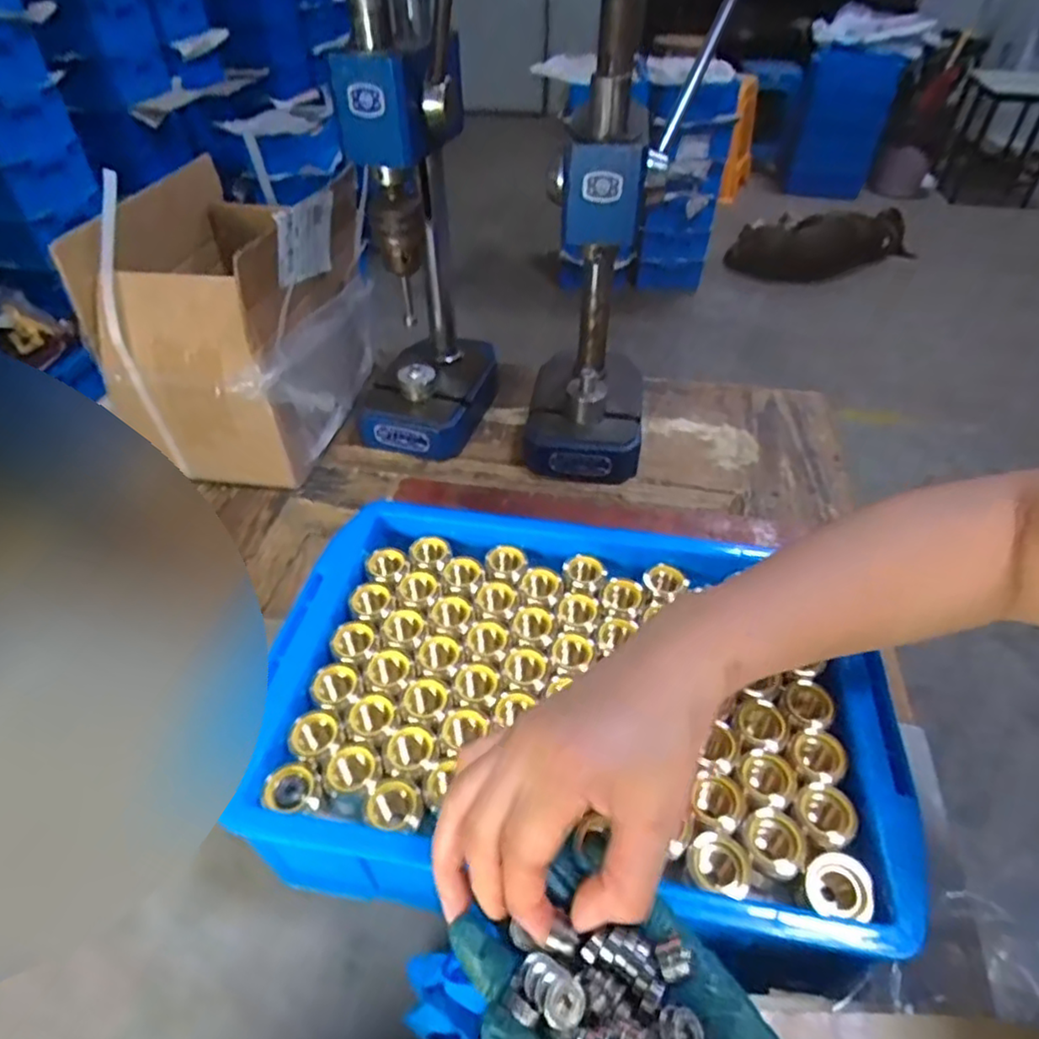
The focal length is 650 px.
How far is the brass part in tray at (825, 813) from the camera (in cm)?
34.3
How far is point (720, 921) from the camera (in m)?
0.37
